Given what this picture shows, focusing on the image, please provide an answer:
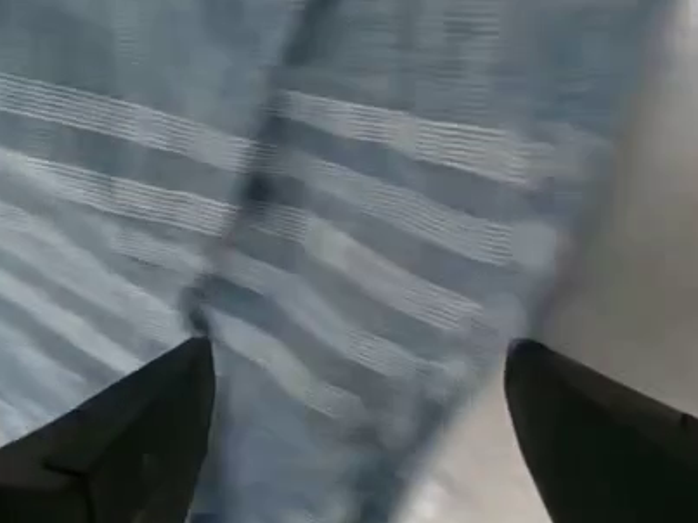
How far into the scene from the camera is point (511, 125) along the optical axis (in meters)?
0.113

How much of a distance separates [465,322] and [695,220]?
4.7 cm

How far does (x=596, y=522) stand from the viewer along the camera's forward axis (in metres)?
0.080

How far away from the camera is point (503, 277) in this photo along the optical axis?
0.394 feet

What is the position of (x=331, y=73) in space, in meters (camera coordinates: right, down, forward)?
(-0.004, -0.043, 0.128)

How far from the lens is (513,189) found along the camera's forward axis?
115mm

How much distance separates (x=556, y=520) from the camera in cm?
9.0

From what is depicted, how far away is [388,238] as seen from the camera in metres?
0.130

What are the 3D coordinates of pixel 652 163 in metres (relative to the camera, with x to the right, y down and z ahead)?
(0.053, -0.017, 0.102)

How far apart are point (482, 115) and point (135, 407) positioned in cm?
8.5

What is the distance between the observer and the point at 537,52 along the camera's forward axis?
0.109 m

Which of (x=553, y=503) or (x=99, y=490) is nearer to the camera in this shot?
(x=99, y=490)

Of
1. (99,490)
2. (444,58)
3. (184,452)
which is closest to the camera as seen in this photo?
(99,490)

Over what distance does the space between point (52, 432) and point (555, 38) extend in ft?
0.345

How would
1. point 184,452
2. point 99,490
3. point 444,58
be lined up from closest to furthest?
point 99,490
point 184,452
point 444,58

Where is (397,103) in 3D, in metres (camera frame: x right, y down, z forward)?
(0.010, -0.034, 0.122)

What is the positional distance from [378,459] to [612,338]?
0.063 m

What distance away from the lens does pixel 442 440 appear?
0.137 m

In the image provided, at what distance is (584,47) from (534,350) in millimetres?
56

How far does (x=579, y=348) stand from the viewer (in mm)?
116

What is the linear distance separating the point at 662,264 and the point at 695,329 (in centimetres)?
1.3

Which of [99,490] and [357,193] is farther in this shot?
[357,193]

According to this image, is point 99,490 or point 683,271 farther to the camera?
point 683,271
